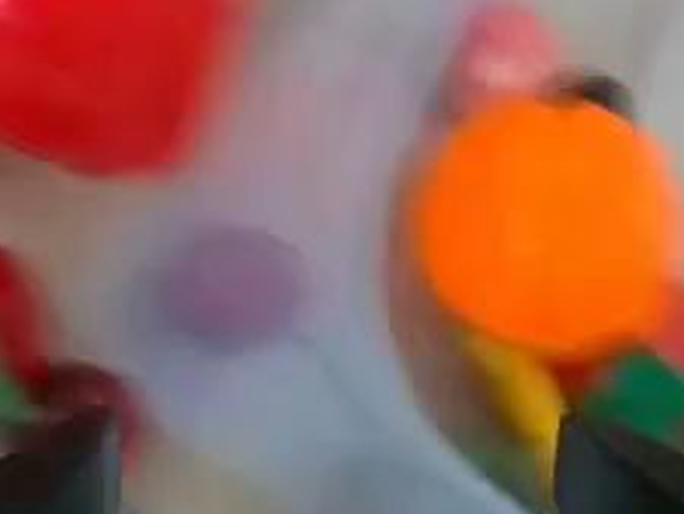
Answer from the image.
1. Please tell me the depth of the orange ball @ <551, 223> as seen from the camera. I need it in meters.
0.178 metres
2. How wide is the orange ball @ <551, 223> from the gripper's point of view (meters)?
0.051 metres
